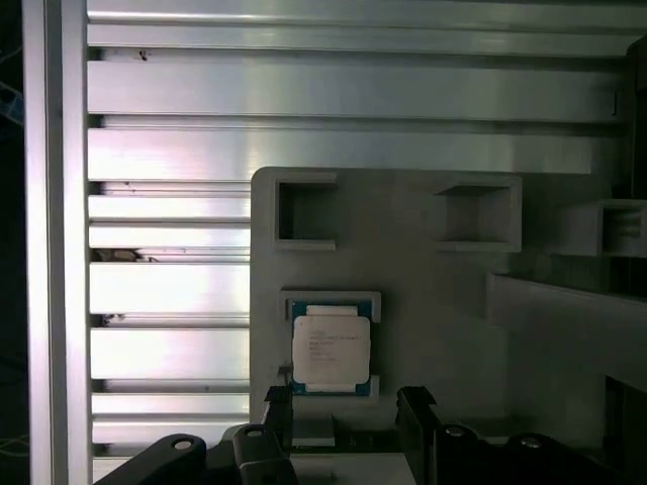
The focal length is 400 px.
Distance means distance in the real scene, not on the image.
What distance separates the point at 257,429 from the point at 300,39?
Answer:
The point at 257,429 and the point at 300,39 are 21.6 centimetres apart.
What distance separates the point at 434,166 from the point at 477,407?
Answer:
The point at 434,166 and the point at 477,407 are 14.9 centimetres apart.
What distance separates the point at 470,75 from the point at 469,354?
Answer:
The point at 470,75 and the point at 469,354 are 16.9 centimetres apart.
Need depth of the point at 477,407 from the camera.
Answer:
The z-distance from the camera to the point at 477,407 is 24.1 centimetres.
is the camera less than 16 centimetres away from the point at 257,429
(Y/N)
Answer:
Y
